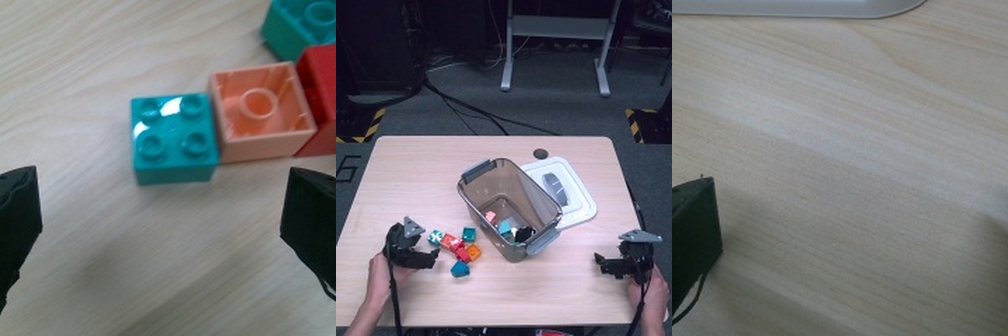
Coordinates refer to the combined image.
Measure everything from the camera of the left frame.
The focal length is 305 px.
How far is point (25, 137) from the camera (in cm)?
14.7
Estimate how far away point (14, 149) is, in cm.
14.5
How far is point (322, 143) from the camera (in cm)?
11.5
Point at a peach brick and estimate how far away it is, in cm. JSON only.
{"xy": [263, 109], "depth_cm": 11.8}
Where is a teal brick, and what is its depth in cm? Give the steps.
Position in the image: (174, 139)
Edges: (171, 96), (177, 183)
Apparent span = sqrt((177 - 171)^2 + (183 - 96)^2) = 87 px
True span ≈ 3.5 cm
Depth = focal length * true span / apparent span = 305 * 3.5 / 87 = 12.3 cm
